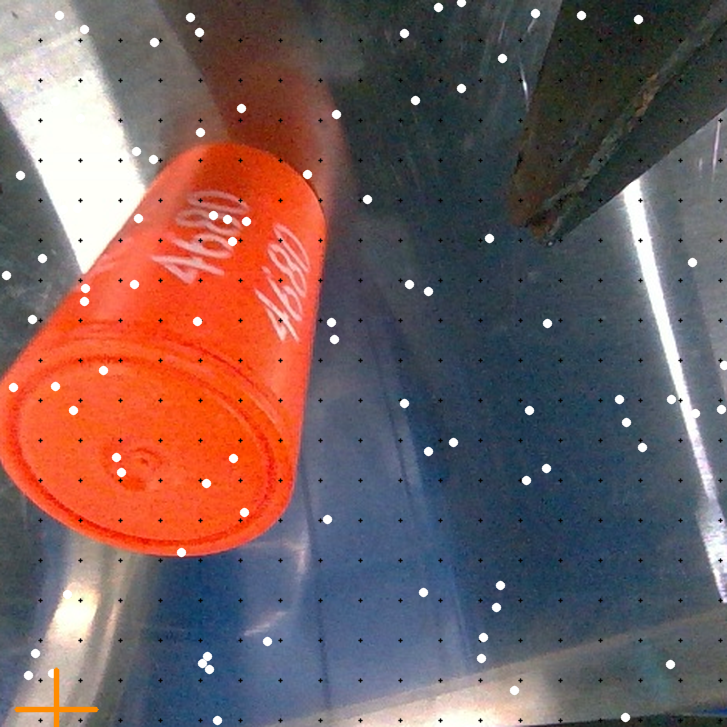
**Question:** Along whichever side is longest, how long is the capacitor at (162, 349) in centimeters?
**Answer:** 8.4 cm

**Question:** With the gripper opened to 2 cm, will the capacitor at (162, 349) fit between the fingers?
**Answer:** No

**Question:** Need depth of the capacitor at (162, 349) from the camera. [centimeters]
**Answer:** 8.7 cm

